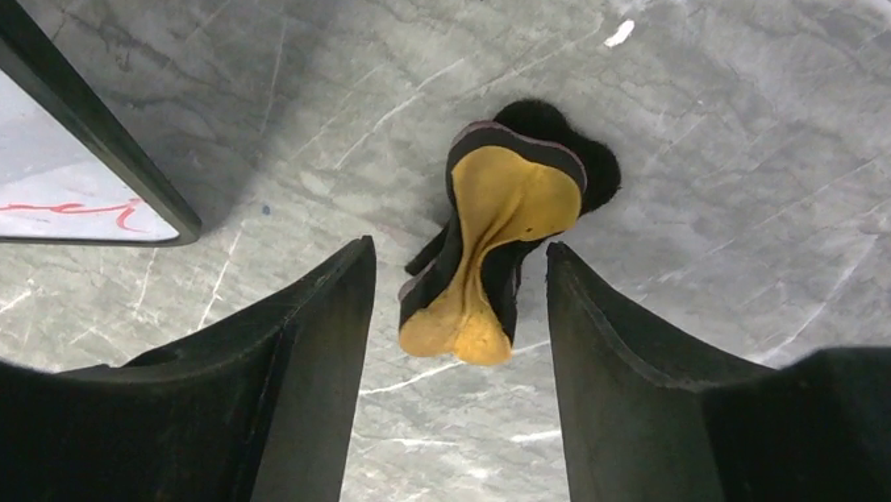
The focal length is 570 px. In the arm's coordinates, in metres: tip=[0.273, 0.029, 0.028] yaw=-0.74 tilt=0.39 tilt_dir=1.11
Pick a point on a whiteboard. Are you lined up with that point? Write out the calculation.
Whiteboard: pixel (11, 182)
Going straight down, the gripper lands at: (458, 254)
Offset right in the image ≈ -0.095 m
Offset up in the image ≈ 0.028 m
Image right, in the arm's axes = (cos(yaw), sin(yaw)) = (cos(-0.74), sin(-0.74)) = (0.738, -0.674)
Image up, in the arm's axes = (-sin(yaw), cos(yaw)) = (0.674, 0.738)
Move = offset right · image right + offset up · image up = -0.095 · (0.738, -0.674) + 0.028 · (0.674, 0.738) = (-0.051, 0.085) m
Target = tip + move = (0.273, 0.029) + (-0.051, 0.085) = (0.222, 0.114) m
Length of the move = √((-0.051)² + 0.085²) = 0.099 m
Lined up (within 0.02 m)? 0.099 ≥ 0.02, so no
